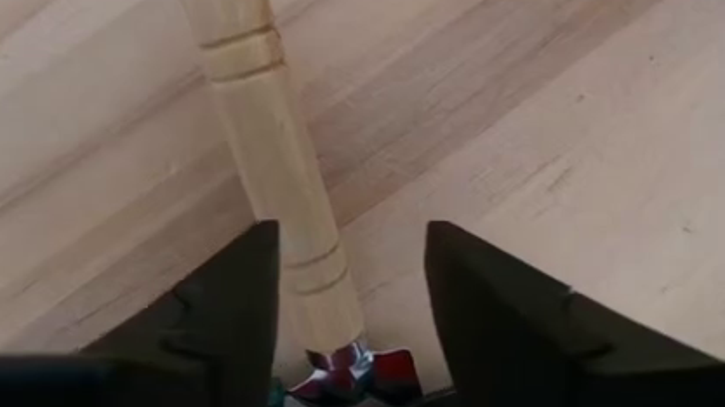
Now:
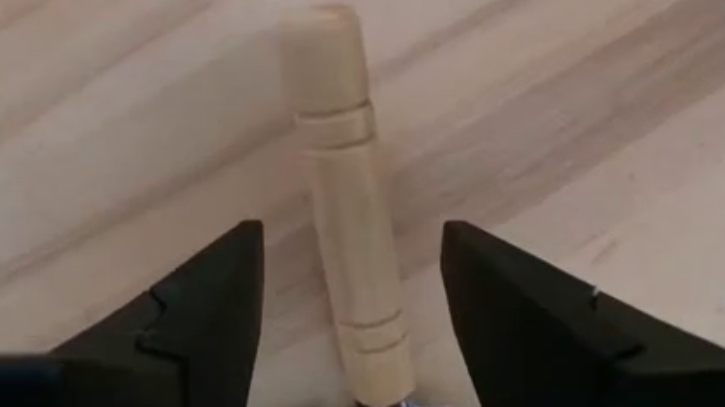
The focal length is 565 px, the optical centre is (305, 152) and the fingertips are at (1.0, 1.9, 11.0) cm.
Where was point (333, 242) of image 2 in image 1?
[251, 175]
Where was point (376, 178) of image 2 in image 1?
[289, 104]
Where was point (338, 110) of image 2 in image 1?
[236, 36]
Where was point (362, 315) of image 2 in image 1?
[295, 254]
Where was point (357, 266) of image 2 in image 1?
[283, 203]
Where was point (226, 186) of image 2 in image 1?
[150, 139]
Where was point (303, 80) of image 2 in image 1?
[204, 11]
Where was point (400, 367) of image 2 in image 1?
[344, 307]
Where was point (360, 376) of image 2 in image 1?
[302, 320]
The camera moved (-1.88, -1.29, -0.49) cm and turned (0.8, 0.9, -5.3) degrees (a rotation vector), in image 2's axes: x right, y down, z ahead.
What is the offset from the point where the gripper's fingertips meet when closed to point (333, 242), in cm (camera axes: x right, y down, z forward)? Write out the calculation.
In image 1: (251, 175)
Lens distortion: small
Without the rotation = (251, 175) rotated by (-0.8, -0.9, 5.3) degrees = (240, 177)
Disparity in x = 240 - 333 = -93 px
Pixels from centre = 240 - 305 = -65 px
Depth = (focal length * move right - pixels from centre * move ahead) / disparity = (565 * (-1.88) - (-65) * (-0.49)) / (-93) = (-1062.2 - 31.85) / (-93) = -1094.05 / (-93) = 11.8 cm
Right of the camera = (x - centre x) * depth / focal length = (333 - 305) * 11.8 / 565 = 0.6 cm
Down from the camera = (y - centre y) * depth / focal length = (242 - 152) * 11.8 / 565 = 1.9 cm
From the fingertips = (right, down, depth) - fingertips = (0.6, 1.9, 11.8) - (1.0, 1.9, 11.0) = (-0.4, 0.0, 0.8) cm
Between the fingers? maybe
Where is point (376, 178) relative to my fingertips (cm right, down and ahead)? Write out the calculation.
In image 1: (289, 104)
Lens distortion: small
Without the rotation = (289, 104) rotated by (-0.8, -0.9, 5.3) degrees = (284, 110)
Disparity in x = 284 - 376 = -92 px
Pixels from centre = 284 - 305 = -21 px
Depth = (focal length * move right - pixels from centre * move ahead) / disparity = (565 * (-1.88) - (-21) * (-0.49)) / (-92) = (-1062.2 - 10.29) / (-92) = -1072.49 / (-92) = 11.7 cm
Right of the camera = (x - centre x) * depth / focal length = (376 - 305) * 11.7 / 565 = 1.5 cm
Down from the camera = (y - centre y) * depth / focal length = (178 - 152) * 11.7 / 565 = 0.5 cm
From the fingertips = (right, down, depth) - fingertips = (1.5, 0.5, 11.7) - (1.0, 1.9, 11.0) = (0.5, -1.4, 0.7) cm
Between the fingers? maybe
